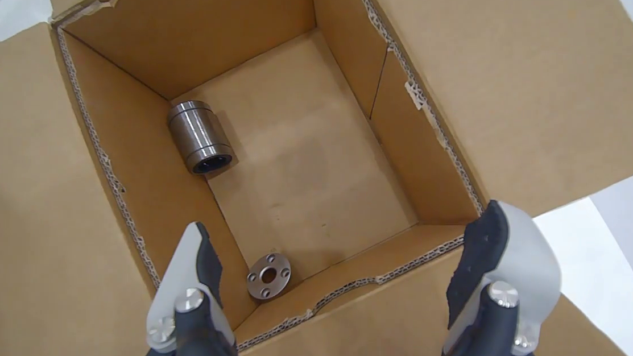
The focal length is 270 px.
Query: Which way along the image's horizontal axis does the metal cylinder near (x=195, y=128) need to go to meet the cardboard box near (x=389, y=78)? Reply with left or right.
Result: right
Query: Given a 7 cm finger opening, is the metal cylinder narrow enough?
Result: yes
